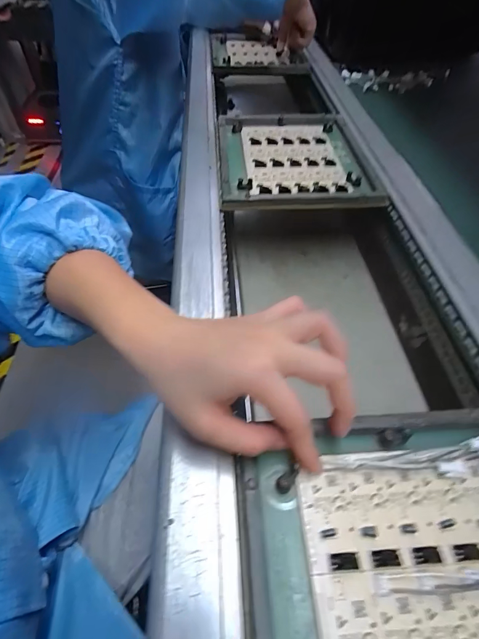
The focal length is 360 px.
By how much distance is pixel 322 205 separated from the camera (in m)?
0.430

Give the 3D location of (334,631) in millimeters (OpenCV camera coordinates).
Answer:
(50, 163, 186)

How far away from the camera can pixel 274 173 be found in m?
0.472

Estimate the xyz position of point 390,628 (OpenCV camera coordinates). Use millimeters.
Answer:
(79, 162, 186)

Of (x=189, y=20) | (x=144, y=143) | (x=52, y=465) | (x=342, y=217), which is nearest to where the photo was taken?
(x=52, y=465)

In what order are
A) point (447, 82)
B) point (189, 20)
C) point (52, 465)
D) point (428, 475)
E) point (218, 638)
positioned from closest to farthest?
point (218, 638)
point (428, 475)
point (52, 465)
point (189, 20)
point (447, 82)

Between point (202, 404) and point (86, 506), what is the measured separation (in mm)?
275

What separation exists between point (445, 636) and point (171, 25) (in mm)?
837

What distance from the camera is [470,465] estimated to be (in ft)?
0.784

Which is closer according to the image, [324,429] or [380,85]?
[324,429]

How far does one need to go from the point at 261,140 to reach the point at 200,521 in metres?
0.506

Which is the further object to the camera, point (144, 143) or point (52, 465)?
point (144, 143)

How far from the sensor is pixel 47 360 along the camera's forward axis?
1160 millimetres

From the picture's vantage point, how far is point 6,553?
230 millimetres

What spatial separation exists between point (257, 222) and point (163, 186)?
0.375 metres

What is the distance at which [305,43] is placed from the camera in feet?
2.506

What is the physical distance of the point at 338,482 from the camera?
0.761 ft

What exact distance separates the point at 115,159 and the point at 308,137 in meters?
0.493

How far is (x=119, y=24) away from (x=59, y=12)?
0.120 m

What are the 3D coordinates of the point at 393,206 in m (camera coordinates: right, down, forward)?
(0.187, -0.137, 0.431)

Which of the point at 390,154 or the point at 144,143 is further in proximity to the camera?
the point at 144,143

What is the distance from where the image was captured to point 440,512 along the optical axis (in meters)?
0.221

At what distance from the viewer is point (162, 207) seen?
860 mm
